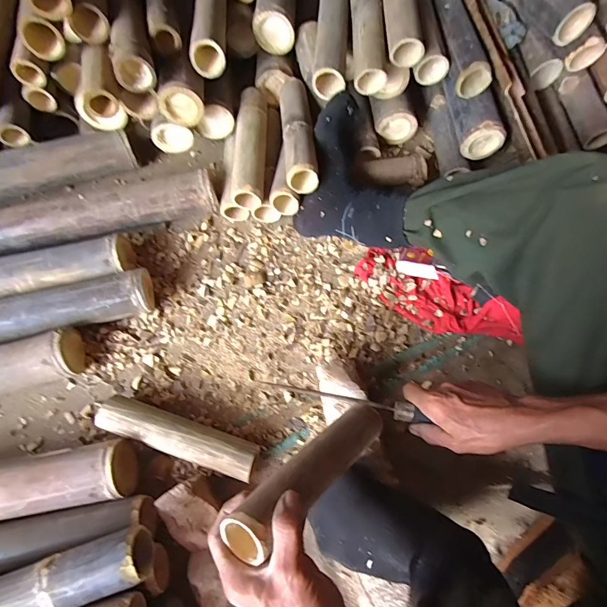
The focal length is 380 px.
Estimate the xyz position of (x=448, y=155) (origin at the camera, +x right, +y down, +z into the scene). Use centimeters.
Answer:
(27.2, -27.7, 71.4)

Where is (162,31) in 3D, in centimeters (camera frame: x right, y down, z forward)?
(-21.4, -41.3, 58.8)

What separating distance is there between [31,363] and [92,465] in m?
0.18

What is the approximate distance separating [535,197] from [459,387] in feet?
0.82

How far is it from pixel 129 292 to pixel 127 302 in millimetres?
16

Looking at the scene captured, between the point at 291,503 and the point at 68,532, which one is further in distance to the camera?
the point at 68,532

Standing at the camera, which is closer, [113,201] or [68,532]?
[68,532]

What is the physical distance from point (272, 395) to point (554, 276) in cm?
42.1

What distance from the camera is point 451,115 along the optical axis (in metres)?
0.71

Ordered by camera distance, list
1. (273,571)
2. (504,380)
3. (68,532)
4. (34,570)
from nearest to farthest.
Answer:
(273,571) → (34,570) → (68,532) → (504,380)

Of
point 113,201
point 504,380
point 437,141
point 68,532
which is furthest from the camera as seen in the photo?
point 437,141

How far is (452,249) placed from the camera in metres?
0.53

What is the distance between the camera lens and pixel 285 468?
0.38 meters

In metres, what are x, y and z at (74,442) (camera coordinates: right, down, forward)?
(-0.351, 0.215, 0.580)

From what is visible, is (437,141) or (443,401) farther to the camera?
(437,141)

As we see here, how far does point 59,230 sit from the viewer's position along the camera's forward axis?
2.183 ft

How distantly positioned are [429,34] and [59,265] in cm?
71.6

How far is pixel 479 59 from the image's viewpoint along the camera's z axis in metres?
0.62

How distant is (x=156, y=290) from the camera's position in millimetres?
662

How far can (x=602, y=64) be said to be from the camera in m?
0.64

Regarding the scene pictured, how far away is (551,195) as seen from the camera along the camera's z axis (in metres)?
0.45

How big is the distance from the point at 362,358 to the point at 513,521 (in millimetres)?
304

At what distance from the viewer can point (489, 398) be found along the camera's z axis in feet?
1.40
